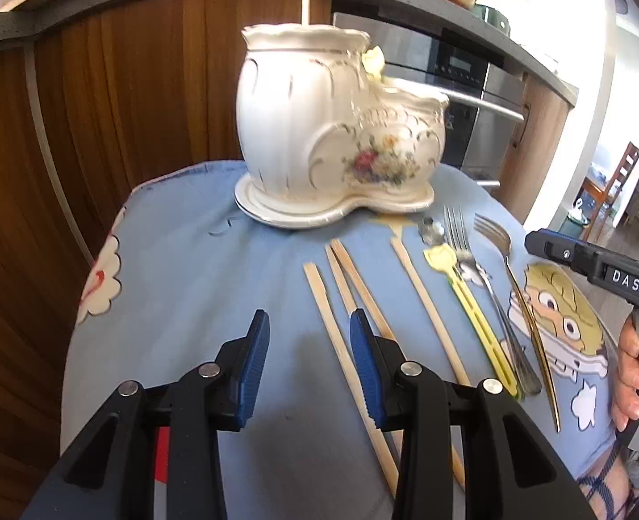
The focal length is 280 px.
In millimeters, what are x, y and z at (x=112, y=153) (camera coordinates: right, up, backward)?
(-316, 161, -309)

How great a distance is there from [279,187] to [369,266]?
0.275 feet

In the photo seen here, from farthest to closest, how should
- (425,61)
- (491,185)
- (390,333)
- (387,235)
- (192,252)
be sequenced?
(491,185) > (425,61) > (387,235) > (192,252) > (390,333)

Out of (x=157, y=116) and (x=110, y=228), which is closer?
(x=157, y=116)

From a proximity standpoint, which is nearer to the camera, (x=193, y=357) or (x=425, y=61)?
(x=193, y=357)

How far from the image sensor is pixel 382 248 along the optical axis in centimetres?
21.0

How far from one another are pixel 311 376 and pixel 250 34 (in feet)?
0.645

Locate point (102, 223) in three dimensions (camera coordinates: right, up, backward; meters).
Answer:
(-0.385, 0.062, -0.374)

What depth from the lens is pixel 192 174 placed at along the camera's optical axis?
9.83 inches

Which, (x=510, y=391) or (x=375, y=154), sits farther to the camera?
(x=375, y=154)

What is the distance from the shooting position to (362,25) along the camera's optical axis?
1.026 ft

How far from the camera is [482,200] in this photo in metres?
0.300

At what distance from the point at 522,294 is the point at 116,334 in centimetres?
30.2

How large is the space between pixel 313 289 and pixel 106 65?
0.406 meters

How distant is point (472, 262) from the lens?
212mm

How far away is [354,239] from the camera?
8.45 inches

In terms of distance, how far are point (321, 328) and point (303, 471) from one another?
7.9 centimetres

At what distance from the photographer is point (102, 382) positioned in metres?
0.104

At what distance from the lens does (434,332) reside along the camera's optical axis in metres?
0.156

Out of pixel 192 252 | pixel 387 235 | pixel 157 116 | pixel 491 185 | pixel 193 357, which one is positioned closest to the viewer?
pixel 193 357

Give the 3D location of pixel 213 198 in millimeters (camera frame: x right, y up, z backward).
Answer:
(-93, 53, -224)

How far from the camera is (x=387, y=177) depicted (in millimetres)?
204

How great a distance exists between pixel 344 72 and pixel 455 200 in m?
0.212
